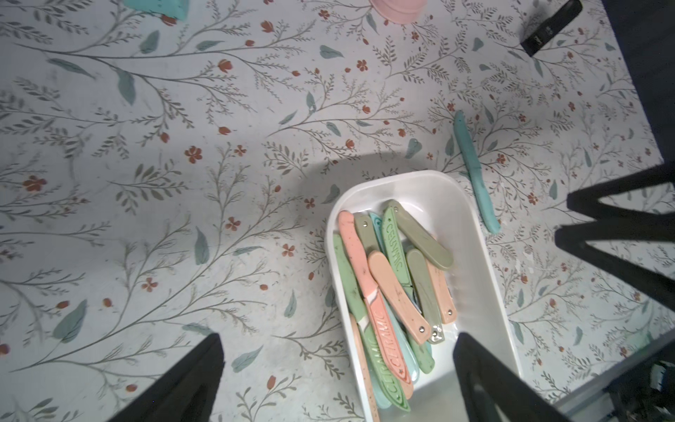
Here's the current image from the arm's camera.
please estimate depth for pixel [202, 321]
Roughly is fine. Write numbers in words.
nine inches
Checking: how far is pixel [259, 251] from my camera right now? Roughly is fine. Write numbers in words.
ten inches
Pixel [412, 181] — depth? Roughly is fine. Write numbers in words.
ten inches
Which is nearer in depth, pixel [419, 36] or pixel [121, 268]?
pixel [121, 268]
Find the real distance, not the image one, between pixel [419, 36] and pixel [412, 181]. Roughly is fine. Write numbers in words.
ten inches
